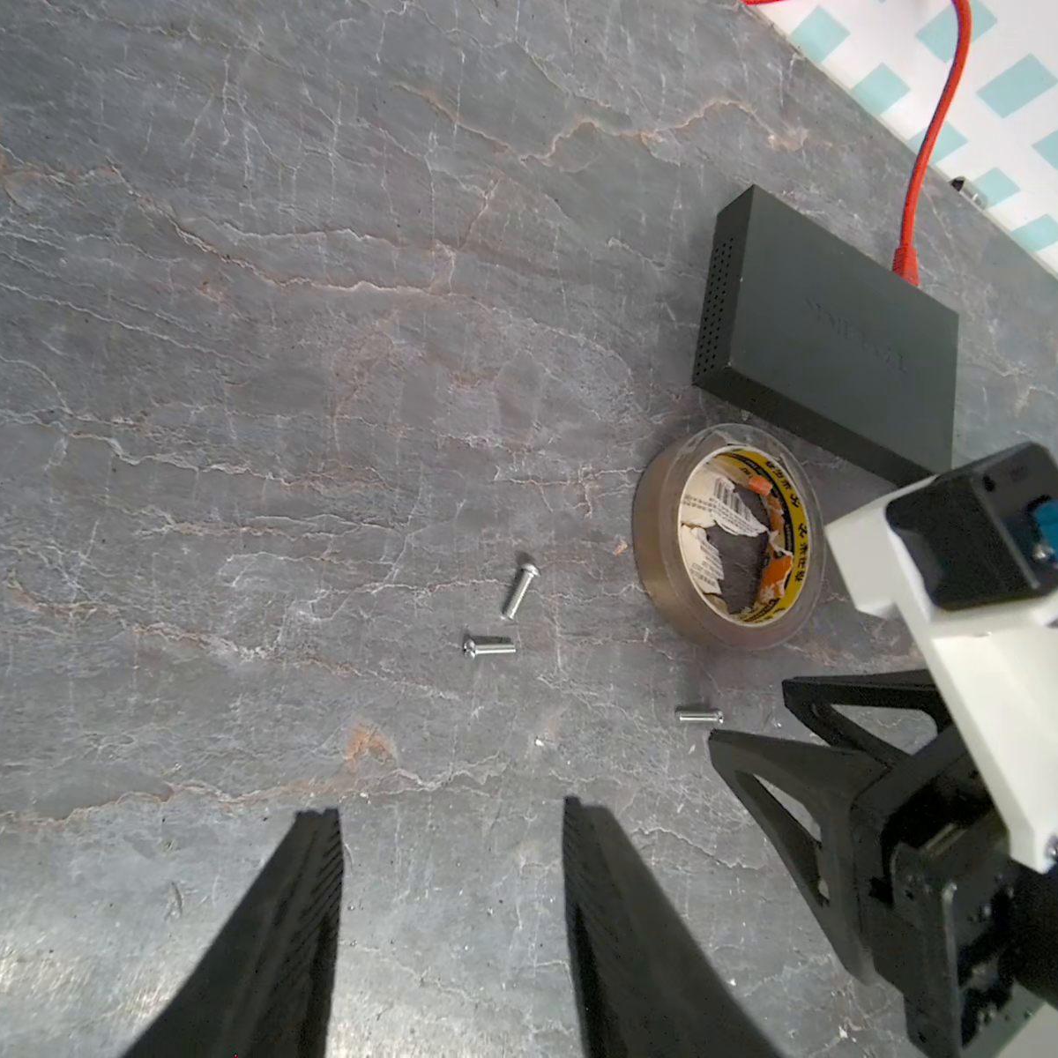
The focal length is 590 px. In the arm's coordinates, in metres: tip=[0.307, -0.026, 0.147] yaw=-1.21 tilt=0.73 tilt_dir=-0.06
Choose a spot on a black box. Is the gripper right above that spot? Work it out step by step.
Black box: at (826, 346)
Going straight down, the gripper lands at: (318, 727)
Gap right in the picture: about 0.250 m
Gap up in the picture: about 0.167 m
Picture right, in the arm's axes = (cos(yaw), sin(yaw)) = (cos(-1.21), sin(-1.21)) = (0.353, -0.936)
Picture up, in the arm's axes = (-sin(yaw), cos(yaw)) = (0.936, 0.353)
Move = gap right * picture right + gap up * picture up = 0.250 * (0.353, -0.936) + 0.167 * (0.936, 0.353) = (0.245, -0.175) m
New position = tip + move = (0.307, -0.026) + (0.245, -0.175) = (0.552, -0.201) m
Length of the move = sqrt(0.245^2 + (-0.175)^2) = 0.301 m
Lined up (within 0.02 m)? 0.301 >= 0.02, so no
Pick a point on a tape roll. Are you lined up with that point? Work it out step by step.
Tape roll: at (696, 509)
Going straight down, the gripper lands at: (318, 727)
Gap right in the picture: about 0.172 m
Gap up in the picture: about 0.086 m
Picture right, in the arm's axes = (cos(yaw), sin(yaw)) = (cos(-1.21), sin(-1.21)) = (0.353, -0.936)
Picture up, in the arm's axes = (-sin(yaw), cos(yaw)) = (0.936, 0.353)
Move = gap right * picture right + gap up * picture up = 0.172 * (0.353, -0.936) + 0.086 * (0.936, 0.353) = (0.141, -0.131) m
New position = tip + move = (0.307, -0.026) + (0.141, -0.131) = (0.448, -0.157) m
Length of the move = sqrt(0.141^2 + (-0.131)^2) = 0.192 m
Lined up (within 0.02 m)? 0.192 >= 0.02, so no
